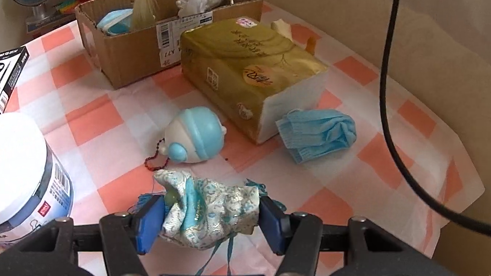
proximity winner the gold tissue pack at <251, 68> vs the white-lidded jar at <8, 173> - The white-lidded jar.
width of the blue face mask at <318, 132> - 45 millimetres.
